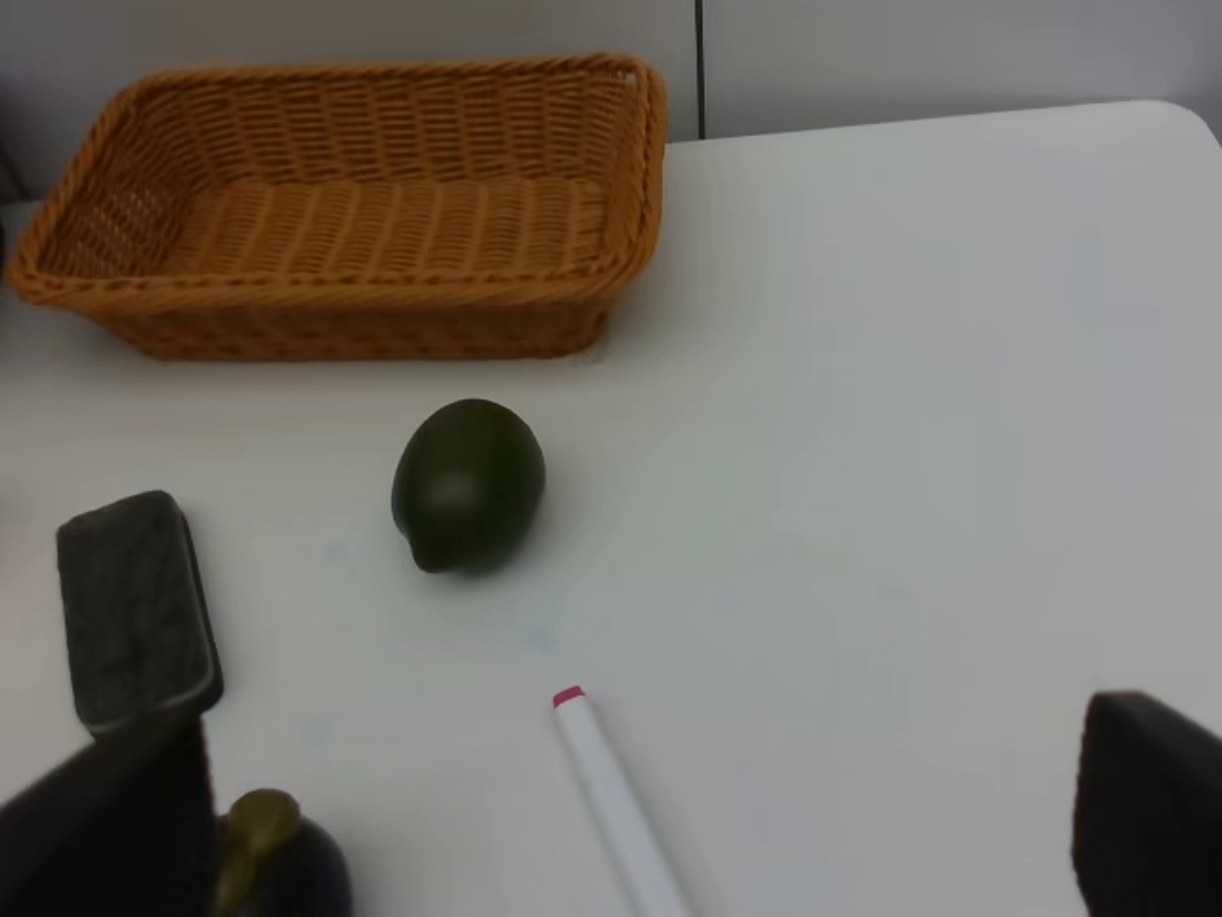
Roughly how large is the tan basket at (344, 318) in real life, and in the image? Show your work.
Actual size ~ 29.9 cm
Edge pixels: (36, 213), (662, 205)
Size in the image = sqrt((662 - 36)**2 + (213 - 205)**2) = 626 px
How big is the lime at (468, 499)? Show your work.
Actual size ~ 7.0 cm
Edge pixels: (468, 400), (468, 572)
Size in the image = 572 - 400 = 172 px
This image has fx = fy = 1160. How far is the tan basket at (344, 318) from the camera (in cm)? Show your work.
Depth = focal length * actual size / size in the image = 1160 * 29.9 / 626 = 55.4 cm
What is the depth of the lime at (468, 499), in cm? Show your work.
Depth = focal length * actual size / size in the image = 1160 * 7.0 / 172 = 47.2 cm
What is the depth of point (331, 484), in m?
0.51
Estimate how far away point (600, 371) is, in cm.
54.7
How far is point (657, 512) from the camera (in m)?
0.49
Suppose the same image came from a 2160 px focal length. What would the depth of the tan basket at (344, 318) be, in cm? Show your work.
Depth = focal length * actual size / size in the image = 2160 * 29.9 / 626 = 103.2 cm
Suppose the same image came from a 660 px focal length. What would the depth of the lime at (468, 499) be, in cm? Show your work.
Depth = focal length * actual size / size in the image = 660 * 7.0 / 172 = 26.9 cm
